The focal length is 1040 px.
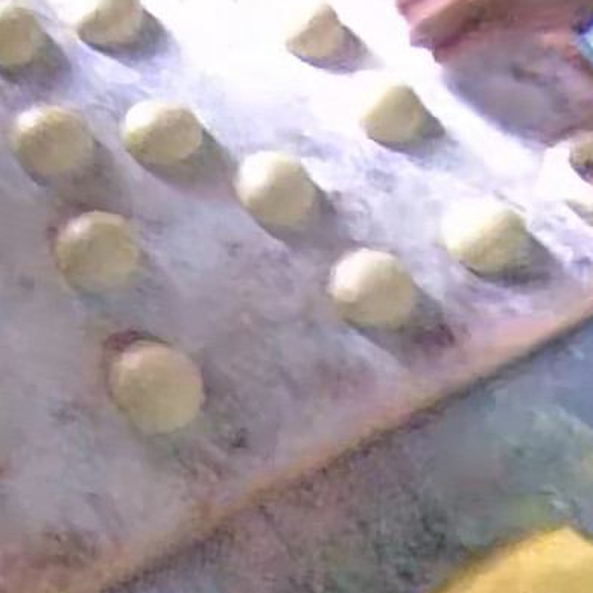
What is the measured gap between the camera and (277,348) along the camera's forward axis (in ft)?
2.03

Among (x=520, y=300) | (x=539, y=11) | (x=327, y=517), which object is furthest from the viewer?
(x=539, y=11)

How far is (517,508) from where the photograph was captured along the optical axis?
1.920ft

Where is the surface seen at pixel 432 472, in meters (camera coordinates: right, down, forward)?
(0.075, 0.098, 0.592)

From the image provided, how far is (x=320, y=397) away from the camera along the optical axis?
609 millimetres

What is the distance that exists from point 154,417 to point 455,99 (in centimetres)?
32.2

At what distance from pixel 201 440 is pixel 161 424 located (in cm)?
2.4

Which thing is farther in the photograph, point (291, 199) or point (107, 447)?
point (291, 199)

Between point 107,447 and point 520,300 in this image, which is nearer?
point 107,447

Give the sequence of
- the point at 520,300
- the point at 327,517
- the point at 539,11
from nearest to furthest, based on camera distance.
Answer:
the point at 327,517
the point at 520,300
the point at 539,11

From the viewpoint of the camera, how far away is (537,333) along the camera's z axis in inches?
25.57

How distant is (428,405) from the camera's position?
2.012 feet

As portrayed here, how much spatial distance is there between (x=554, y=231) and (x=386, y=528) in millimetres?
232

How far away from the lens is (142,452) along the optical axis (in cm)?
58.1

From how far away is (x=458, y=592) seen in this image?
548 millimetres

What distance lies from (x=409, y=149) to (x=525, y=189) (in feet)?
0.26

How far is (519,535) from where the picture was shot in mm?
575

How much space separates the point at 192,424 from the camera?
0.59 meters

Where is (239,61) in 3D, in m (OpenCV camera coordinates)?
(-0.042, -0.168, 0.755)

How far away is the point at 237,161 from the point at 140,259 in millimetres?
99

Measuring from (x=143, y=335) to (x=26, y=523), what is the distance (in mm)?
134

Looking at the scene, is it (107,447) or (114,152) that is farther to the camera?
(114,152)

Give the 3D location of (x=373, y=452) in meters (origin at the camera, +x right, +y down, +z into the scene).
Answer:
(0.043, 0.089, 0.597)
